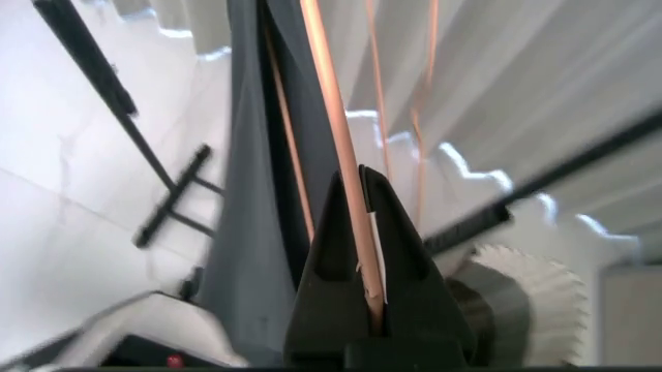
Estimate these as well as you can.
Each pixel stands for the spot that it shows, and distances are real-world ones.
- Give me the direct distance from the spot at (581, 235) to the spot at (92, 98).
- About 1981mm
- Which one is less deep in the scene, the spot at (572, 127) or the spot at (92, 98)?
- The spot at (572, 127)
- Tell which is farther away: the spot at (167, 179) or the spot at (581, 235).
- The spot at (581, 235)
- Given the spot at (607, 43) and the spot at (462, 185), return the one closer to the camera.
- The spot at (607, 43)
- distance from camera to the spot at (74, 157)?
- About 1128mm
